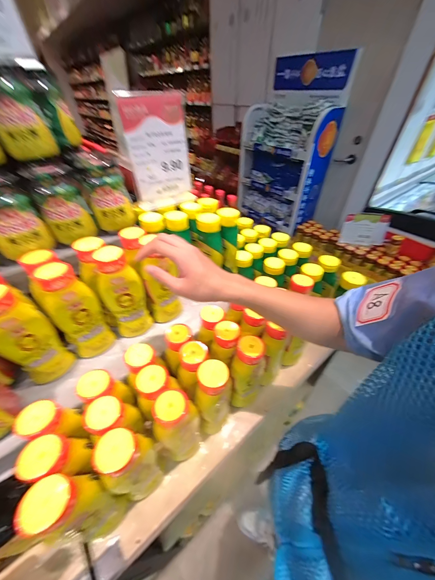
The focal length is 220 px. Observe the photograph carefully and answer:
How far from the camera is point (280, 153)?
1.53m

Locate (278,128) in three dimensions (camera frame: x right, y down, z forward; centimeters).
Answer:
(43.2, -114.4, 155.3)

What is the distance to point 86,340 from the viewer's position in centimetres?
46.3

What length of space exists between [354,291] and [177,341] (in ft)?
1.08

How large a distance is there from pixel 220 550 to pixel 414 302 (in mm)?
1244

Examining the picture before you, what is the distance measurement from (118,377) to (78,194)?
38.1cm

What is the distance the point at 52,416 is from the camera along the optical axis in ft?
1.14

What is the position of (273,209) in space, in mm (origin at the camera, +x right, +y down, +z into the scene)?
(471, -685, 1859)

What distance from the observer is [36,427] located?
1.075 ft

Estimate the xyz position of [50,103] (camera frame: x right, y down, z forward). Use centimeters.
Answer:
(-35.2, -39.4, 46.2)

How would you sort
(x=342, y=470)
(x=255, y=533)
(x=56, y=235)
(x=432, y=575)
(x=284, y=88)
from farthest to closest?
(x=284, y=88)
(x=255, y=533)
(x=56, y=235)
(x=342, y=470)
(x=432, y=575)

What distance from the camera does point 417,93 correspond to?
4.166ft

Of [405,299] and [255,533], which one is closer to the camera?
[405,299]

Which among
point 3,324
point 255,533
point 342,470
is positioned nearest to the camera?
point 342,470

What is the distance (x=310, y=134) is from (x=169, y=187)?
1.32 m

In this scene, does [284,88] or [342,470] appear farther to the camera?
[284,88]

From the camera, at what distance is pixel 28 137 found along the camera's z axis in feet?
1.33

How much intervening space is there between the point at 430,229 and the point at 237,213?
1.37m

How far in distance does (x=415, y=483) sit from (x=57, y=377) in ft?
1.87

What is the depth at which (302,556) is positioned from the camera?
318 millimetres

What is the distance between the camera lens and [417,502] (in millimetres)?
197

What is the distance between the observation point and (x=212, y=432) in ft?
1.61

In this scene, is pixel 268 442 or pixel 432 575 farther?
pixel 268 442
